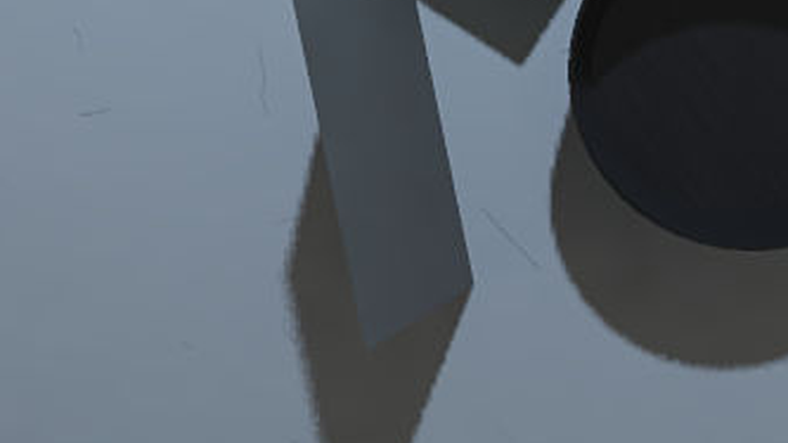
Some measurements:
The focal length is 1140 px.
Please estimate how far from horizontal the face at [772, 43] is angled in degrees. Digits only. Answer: 0
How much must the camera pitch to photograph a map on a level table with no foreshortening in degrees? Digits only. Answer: 9
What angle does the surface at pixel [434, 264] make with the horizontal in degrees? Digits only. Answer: 75
